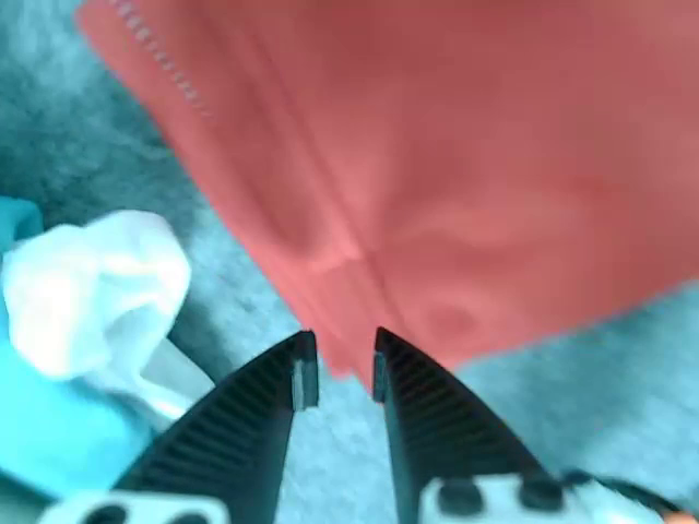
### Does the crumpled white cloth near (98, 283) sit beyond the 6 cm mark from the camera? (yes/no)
Yes.

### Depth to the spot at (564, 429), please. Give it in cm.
Seen from the camera, the spot at (564, 429) lies at a depth of 20 cm.

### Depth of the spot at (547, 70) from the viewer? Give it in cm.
The camera is separated from the spot at (547, 70) by 13 cm.

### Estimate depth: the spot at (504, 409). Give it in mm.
The spot at (504, 409) is at a depth of 196 mm.

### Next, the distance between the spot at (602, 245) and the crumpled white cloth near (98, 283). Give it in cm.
Going straight from the spot at (602, 245) to the crumpled white cloth near (98, 283) covers 15 cm.

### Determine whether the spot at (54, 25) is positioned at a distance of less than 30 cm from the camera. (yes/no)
Yes.

